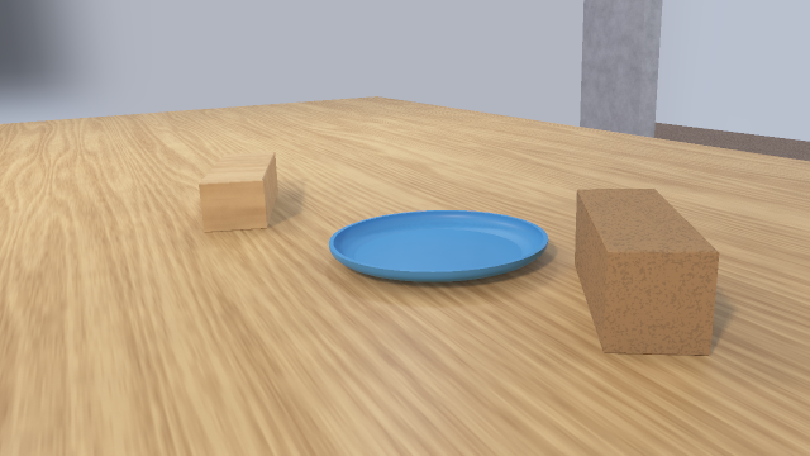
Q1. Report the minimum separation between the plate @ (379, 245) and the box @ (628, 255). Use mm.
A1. 17

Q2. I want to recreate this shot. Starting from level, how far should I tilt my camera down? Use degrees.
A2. 15

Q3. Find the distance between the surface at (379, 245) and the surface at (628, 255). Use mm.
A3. 214

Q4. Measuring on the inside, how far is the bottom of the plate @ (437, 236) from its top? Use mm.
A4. 11

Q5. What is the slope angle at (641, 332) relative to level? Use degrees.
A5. 90

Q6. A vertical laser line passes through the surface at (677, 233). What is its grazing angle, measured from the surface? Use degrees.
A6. 90

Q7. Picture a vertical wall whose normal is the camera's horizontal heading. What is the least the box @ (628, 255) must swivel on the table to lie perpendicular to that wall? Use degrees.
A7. 8

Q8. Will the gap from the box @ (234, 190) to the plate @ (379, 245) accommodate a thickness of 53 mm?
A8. yep

